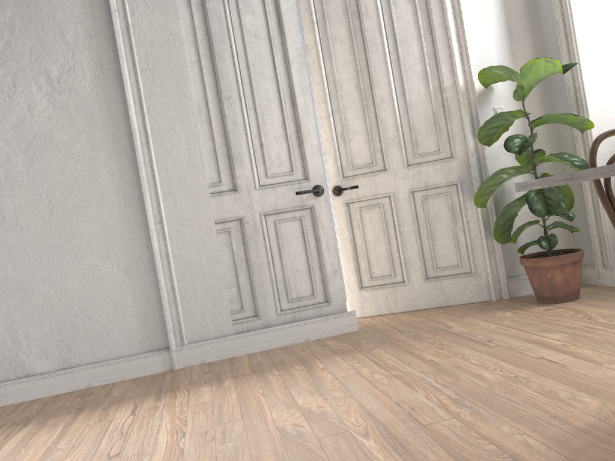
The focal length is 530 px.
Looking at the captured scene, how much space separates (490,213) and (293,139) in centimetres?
151

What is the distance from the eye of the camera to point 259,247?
356 cm

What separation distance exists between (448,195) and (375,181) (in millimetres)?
549

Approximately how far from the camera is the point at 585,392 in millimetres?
1912

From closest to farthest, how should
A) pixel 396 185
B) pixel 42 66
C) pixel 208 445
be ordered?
pixel 208 445 < pixel 42 66 < pixel 396 185

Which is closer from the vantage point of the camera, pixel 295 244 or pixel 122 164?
pixel 122 164

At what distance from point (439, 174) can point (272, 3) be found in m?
1.67

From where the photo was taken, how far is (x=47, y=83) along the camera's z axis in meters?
3.31

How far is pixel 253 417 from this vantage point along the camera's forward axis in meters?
2.24

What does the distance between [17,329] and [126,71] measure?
1738 millimetres

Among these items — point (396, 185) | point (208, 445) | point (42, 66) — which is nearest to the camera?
point (208, 445)

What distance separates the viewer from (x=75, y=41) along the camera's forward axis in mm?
3344

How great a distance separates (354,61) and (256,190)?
1301mm

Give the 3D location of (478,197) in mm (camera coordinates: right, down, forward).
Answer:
(1166, -258, 3620)

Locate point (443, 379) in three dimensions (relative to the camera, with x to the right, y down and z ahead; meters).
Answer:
(0.59, 0.63, 2.32)

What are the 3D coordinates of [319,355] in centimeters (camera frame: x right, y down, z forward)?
(7, 70, 313)

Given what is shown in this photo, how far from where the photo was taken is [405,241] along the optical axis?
13.0 feet

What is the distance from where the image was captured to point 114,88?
133 inches

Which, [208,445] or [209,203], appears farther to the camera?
[209,203]

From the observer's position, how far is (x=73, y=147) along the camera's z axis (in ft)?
10.9

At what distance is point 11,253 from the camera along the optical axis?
10.7ft

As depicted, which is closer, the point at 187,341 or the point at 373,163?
the point at 187,341

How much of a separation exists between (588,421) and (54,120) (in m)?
3.22
